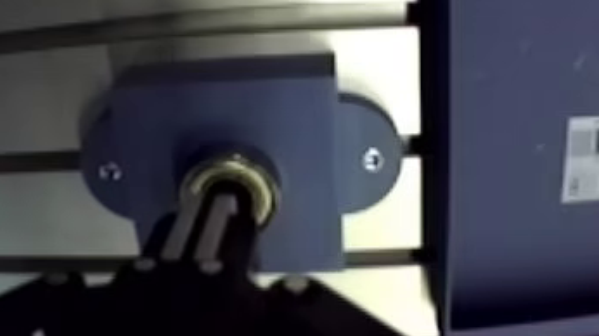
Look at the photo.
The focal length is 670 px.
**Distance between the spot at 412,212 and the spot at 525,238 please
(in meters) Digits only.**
0.047

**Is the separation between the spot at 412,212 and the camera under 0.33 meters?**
Yes

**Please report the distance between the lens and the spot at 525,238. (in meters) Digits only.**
0.252

